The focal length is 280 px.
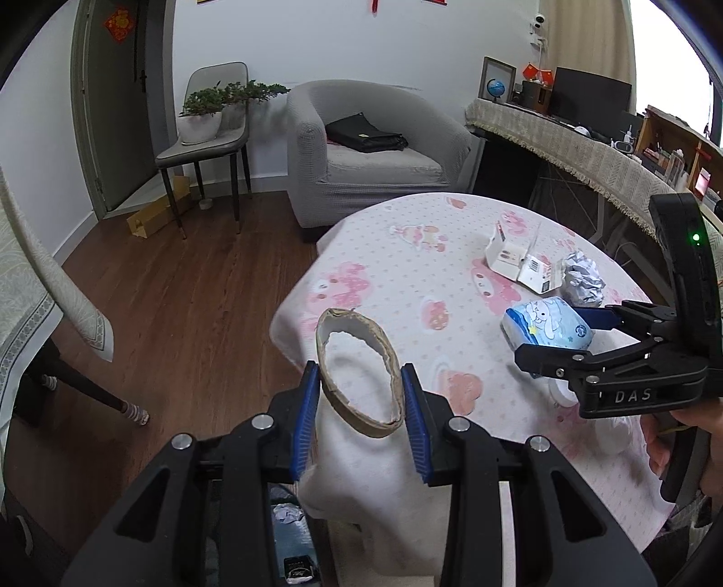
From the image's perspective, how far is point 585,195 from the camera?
1.06 metres

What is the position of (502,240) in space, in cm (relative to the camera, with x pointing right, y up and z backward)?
(16.0, 6.1, -28.3)

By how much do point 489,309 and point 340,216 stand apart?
91.4 centimetres

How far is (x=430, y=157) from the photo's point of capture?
3.549 feet

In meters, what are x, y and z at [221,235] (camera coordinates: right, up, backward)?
(-0.656, 0.273, -1.171)

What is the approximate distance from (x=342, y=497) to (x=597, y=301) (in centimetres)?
27.6

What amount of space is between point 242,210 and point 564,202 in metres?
1.81

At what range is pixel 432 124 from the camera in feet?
3.36

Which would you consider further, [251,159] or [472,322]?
[251,159]

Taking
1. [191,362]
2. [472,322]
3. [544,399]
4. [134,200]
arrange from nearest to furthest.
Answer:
[544,399] → [472,322] → [191,362] → [134,200]

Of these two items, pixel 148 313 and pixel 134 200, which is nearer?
pixel 148 313

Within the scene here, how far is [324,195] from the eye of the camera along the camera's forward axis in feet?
3.17

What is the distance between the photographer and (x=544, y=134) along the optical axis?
0.86 meters

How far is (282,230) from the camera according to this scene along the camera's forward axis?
1226 millimetres

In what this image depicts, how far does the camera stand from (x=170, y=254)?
105.3 cm

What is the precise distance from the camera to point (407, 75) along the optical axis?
1.18 m

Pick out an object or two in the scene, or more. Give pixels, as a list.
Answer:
- cardboard ring [359,372]

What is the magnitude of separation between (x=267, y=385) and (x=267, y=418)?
676 millimetres
